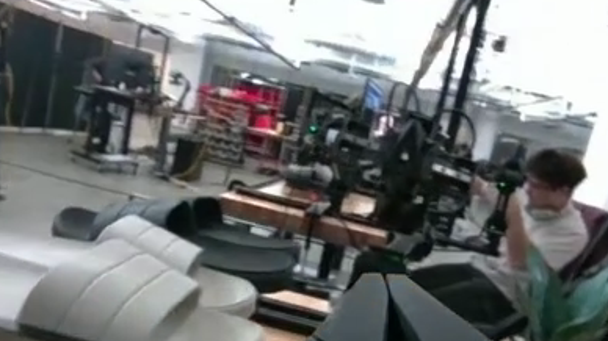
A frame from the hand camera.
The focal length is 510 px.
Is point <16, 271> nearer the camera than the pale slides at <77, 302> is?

No

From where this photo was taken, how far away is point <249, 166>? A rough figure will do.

515 cm

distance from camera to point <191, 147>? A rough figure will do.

525 cm

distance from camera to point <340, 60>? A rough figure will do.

488 cm

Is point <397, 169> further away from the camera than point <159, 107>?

No

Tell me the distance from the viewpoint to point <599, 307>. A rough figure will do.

58 cm

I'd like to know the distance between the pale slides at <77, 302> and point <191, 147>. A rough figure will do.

505 cm

